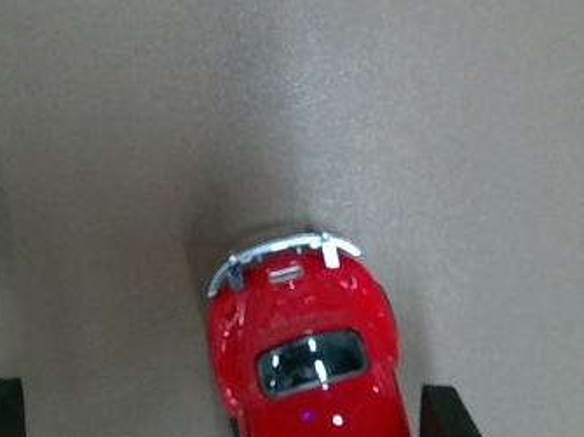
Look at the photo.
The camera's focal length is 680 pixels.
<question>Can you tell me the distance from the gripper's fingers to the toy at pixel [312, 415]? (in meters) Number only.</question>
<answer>0.027</answer>
